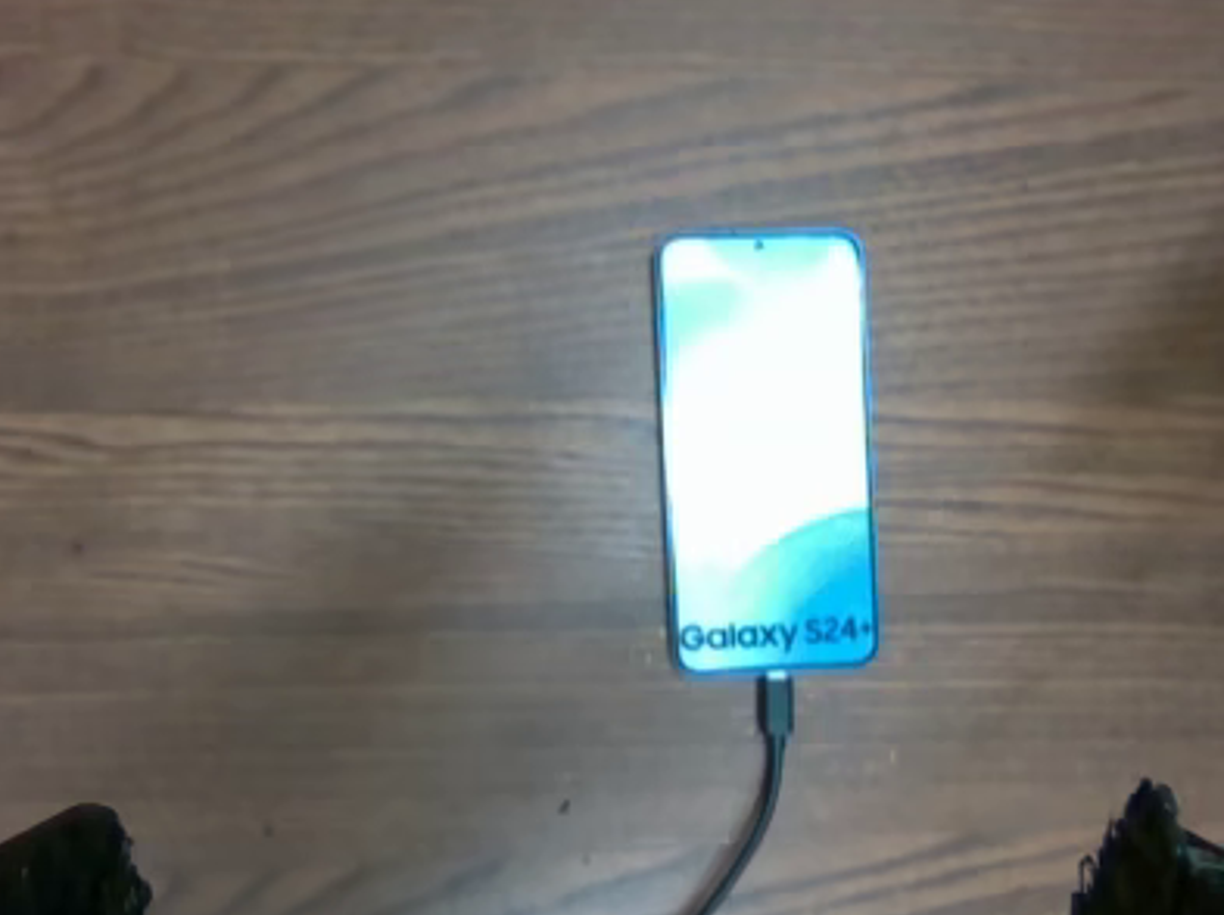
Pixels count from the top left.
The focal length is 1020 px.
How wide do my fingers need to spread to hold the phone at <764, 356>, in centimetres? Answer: 7.3 cm, roughly.
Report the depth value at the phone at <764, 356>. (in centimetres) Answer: It's about 36.3 cm away.
